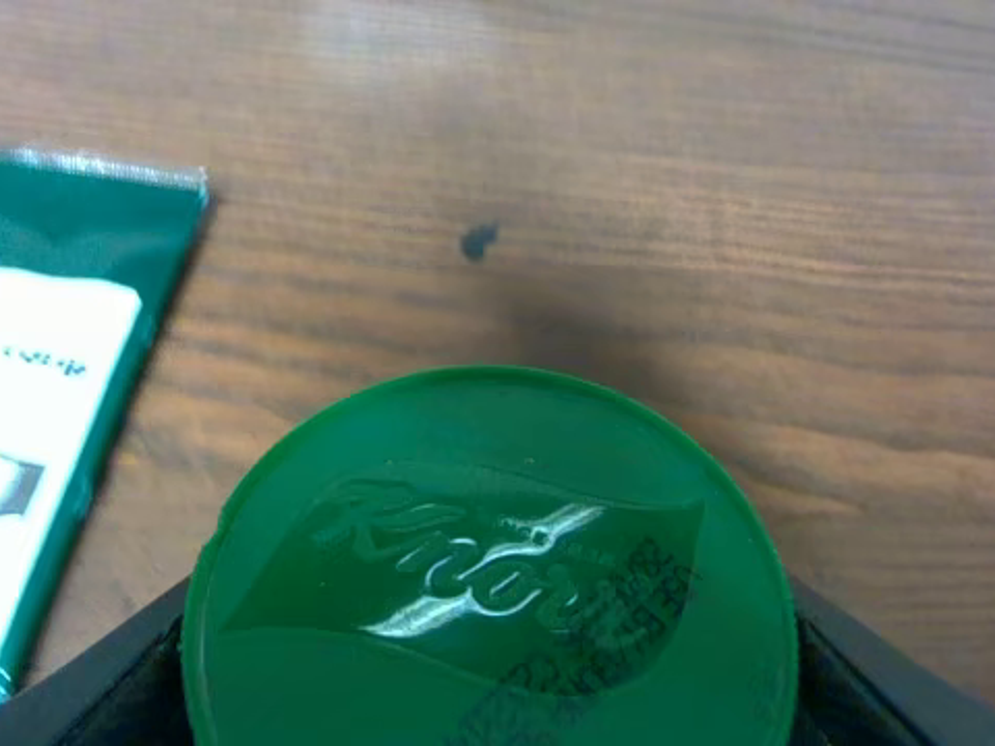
Question: Does a forward move of 5 centimeters take the gripper's fingertips past the package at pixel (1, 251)?
Answer: No.

Question: Reply with right or left: which side of the package is the lid on in the image?
Answer: right

Question: To get to the package, which way along the depth axis does the lid move, closer to the camera or farther from it?
Answer: farther

Question: To get the lid onto the package, is the required image direction down or up?
Answer: up

